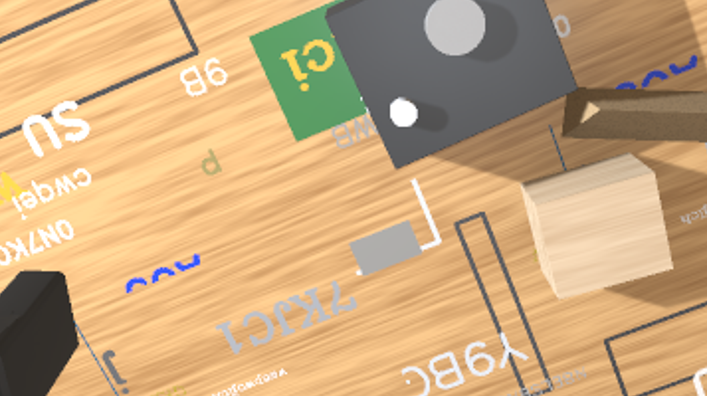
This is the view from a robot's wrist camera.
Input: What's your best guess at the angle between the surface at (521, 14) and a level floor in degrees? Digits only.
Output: 0
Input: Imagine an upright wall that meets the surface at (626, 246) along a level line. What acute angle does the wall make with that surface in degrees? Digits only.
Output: 90
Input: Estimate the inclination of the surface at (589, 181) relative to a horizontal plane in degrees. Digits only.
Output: 88
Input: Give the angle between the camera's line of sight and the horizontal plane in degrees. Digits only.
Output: 70
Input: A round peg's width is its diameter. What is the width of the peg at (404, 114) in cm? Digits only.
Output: 1
